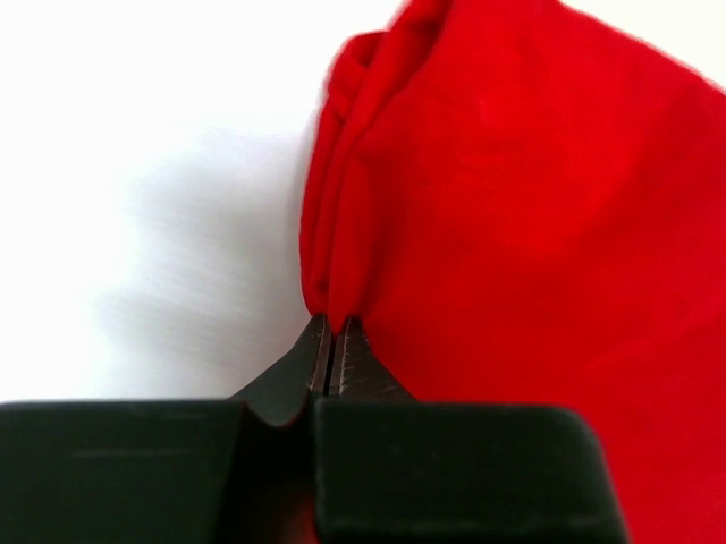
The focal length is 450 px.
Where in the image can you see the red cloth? 511,204
